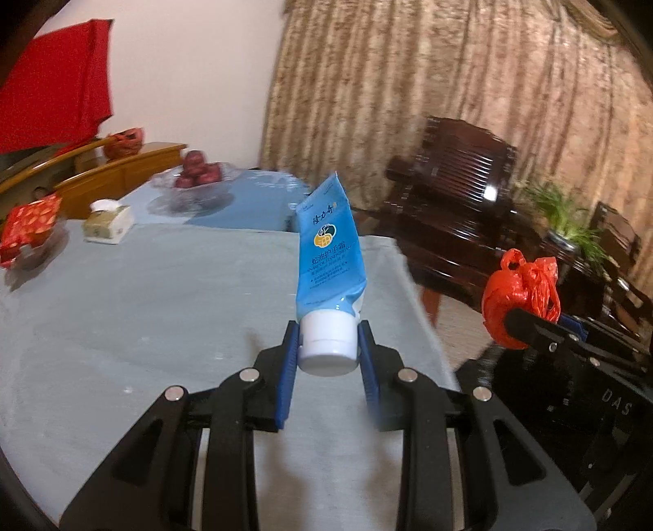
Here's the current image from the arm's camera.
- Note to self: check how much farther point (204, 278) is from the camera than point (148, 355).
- 5.4 inches
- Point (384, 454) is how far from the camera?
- 7.7 inches
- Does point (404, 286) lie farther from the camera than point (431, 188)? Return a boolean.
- false
